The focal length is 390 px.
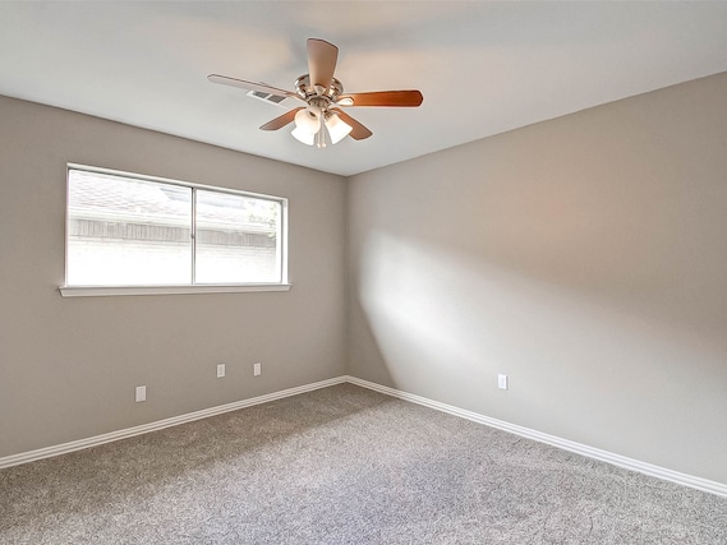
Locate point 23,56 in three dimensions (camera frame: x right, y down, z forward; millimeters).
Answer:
(-1819, -1155, 2059)

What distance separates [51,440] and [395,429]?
2454 millimetres

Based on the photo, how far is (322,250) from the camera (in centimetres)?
432

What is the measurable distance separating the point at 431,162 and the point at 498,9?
6.46ft

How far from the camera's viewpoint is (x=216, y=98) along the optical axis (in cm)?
257

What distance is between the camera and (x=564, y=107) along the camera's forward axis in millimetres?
2713

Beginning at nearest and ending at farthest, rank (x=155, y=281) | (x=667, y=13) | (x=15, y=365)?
(x=667, y=13), (x=15, y=365), (x=155, y=281)

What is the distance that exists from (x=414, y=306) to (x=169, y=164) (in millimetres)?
2542

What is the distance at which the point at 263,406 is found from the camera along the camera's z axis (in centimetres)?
365

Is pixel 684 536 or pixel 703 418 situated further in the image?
pixel 703 418

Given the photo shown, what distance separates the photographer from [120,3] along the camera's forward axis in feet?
5.51

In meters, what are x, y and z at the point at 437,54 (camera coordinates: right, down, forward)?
(0.39, -1.16, 2.06)

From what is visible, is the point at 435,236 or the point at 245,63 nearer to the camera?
the point at 245,63

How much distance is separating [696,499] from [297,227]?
364 centimetres

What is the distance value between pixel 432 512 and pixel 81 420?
8.24 ft

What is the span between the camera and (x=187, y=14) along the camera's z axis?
1752mm

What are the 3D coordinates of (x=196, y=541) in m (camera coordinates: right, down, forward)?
(-0.79, 1.27, 1.81)

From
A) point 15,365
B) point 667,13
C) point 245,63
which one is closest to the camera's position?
point 667,13

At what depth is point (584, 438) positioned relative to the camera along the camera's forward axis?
2.74 metres

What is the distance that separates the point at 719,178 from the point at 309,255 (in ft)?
10.8

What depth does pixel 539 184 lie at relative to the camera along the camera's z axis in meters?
2.98

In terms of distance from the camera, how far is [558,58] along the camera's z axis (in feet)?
6.88

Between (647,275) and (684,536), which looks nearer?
(684,536)
